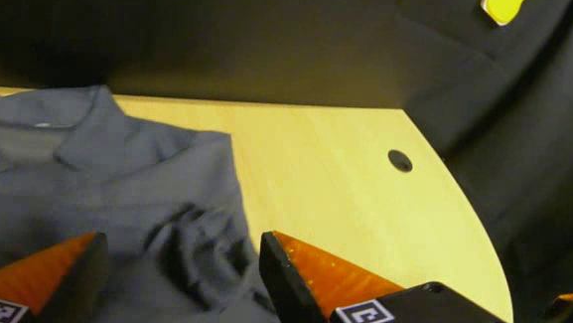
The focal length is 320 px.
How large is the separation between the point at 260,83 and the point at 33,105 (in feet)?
0.93

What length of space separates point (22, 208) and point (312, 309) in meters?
0.26

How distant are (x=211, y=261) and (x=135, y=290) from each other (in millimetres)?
69

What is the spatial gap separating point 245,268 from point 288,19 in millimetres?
264

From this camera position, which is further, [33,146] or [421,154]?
[421,154]

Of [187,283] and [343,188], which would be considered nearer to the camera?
[187,283]

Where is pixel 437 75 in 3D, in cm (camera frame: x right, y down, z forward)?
(28.3, -15.3, 51.3)

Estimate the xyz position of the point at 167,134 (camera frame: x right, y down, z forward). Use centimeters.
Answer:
(-13.8, -3.4, 35.1)

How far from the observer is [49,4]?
16.9 centimetres

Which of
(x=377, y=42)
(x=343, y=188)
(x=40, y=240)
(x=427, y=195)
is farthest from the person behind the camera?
(x=427, y=195)

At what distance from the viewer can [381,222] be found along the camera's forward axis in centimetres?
41.5

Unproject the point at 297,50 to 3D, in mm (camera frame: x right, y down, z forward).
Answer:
(17, -140, 341)

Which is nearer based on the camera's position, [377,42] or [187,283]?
[187,283]

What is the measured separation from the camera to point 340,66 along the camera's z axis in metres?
0.40

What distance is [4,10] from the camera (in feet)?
0.50

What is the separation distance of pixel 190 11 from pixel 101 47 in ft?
0.33

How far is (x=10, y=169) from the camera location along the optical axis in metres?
0.22

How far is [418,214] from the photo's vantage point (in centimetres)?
45.9

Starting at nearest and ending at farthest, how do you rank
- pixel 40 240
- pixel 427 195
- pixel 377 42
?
1. pixel 40 240
2. pixel 377 42
3. pixel 427 195

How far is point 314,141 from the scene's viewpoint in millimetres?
460

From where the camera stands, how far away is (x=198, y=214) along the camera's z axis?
30.0 centimetres

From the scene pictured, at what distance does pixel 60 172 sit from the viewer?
9.79 inches

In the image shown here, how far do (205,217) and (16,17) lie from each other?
0.28 metres
